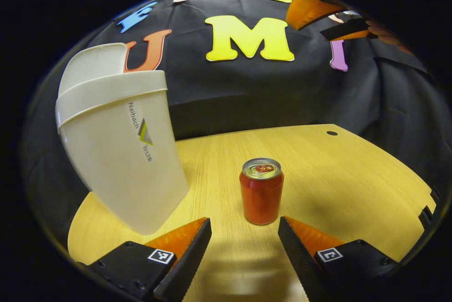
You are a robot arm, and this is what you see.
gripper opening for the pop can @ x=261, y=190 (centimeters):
5.4
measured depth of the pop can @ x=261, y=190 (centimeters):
17.6
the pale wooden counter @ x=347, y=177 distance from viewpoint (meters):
0.321
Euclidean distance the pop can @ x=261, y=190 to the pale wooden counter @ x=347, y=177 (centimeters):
29.2
